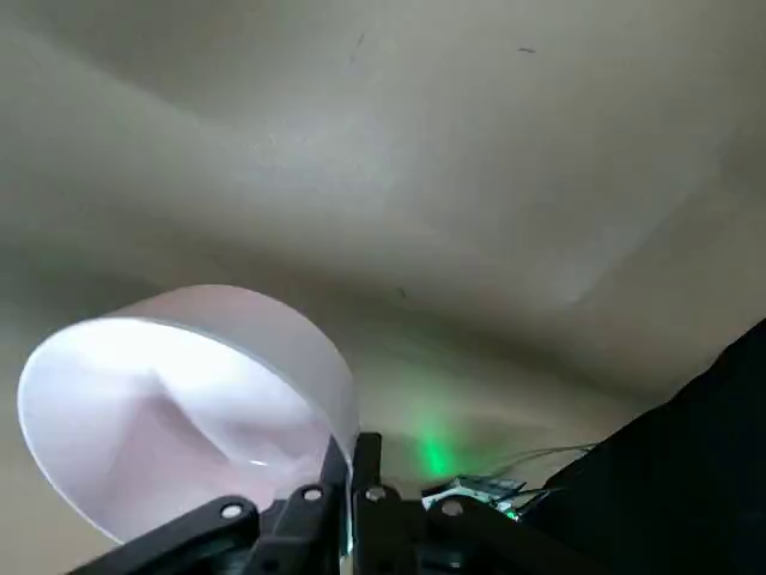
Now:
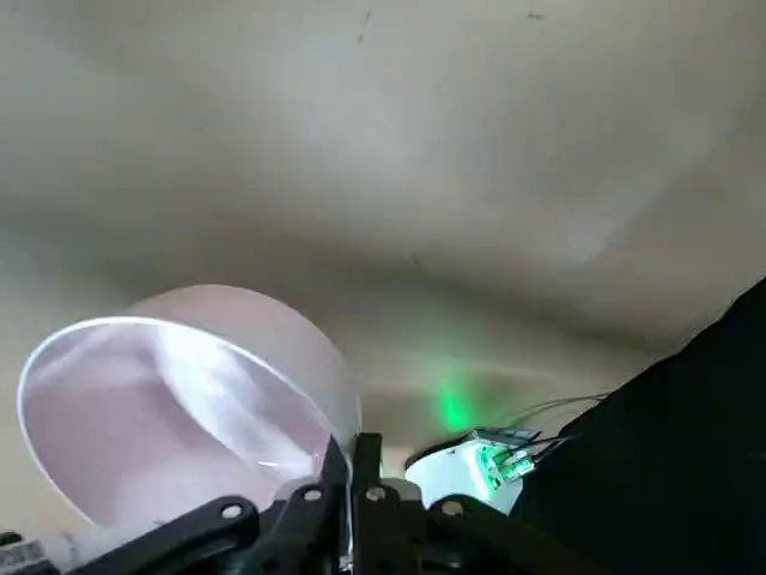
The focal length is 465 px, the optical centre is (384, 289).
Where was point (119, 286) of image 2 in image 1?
[88, 305]
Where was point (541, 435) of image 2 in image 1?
[526, 486]
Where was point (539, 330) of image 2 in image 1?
[526, 372]
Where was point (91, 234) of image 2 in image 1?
[63, 247]
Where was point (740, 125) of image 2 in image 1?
[725, 172]
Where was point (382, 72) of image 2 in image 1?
[374, 98]
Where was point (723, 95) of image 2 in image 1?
[709, 142]
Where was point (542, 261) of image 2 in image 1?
[531, 301]
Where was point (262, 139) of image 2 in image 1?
[249, 158]
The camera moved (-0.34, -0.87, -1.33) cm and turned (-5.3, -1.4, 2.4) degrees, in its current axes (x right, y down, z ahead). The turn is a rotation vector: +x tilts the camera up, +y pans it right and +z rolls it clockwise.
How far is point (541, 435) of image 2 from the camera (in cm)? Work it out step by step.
Same point in image 1: (526, 486)
Lens distortion: small
Corrected for the turn = (526, 486) rotated by (5.3, 1.4, -2.4) degrees = (541, 432)
Parallax in y = 432 − 435 = -3 px, too small to triangulate
Depth by eye ≈ 82.8 cm
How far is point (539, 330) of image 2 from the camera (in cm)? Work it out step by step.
Same point in image 1: (526, 372)
Lens distortion: small
Corrected for the turn = (526, 372) rotated by (5.3, 1.4, -2.4) degrees = (539, 322)
Parallax in y = 322 − 330 = -8 px, too small to triangulate
Depth by eye ≈ 55.9 cm
